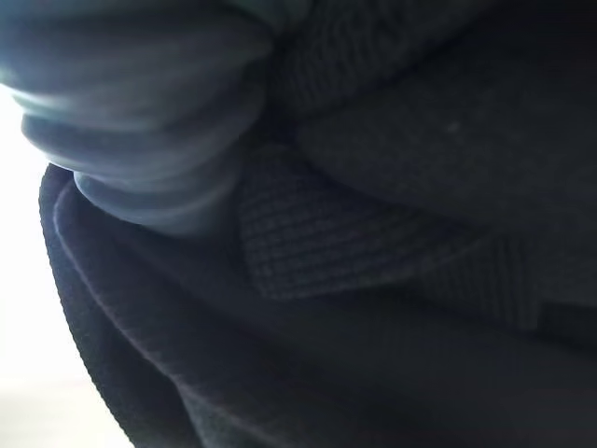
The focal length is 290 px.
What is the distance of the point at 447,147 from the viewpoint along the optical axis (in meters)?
0.055

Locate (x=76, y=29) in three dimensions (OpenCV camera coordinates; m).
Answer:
(-0.031, -0.031, 0.043)

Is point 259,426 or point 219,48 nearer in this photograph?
point 219,48

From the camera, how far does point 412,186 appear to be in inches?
2.15

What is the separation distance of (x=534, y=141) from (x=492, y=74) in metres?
0.014

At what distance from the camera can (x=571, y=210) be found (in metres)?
0.058

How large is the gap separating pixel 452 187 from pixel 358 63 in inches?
1.12

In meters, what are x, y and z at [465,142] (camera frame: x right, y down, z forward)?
(0.034, -0.018, 0.058)

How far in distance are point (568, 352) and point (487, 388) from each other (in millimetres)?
20

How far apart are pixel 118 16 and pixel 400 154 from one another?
5.0 centimetres

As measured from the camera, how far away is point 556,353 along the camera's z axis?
2.55 inches

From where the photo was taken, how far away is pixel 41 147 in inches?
2.47

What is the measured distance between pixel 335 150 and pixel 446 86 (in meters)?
0.024

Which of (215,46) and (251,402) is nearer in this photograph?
(215,46)

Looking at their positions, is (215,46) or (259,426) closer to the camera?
(215,46)

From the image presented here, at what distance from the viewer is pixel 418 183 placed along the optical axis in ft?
0.176

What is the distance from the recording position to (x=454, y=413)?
65 millimetres

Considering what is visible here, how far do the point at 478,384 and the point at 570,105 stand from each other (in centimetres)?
5.6

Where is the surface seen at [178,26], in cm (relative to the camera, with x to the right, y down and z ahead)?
(-1.7, -3.4, 4.7)

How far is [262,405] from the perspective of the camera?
7.1cm

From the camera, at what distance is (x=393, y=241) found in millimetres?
58
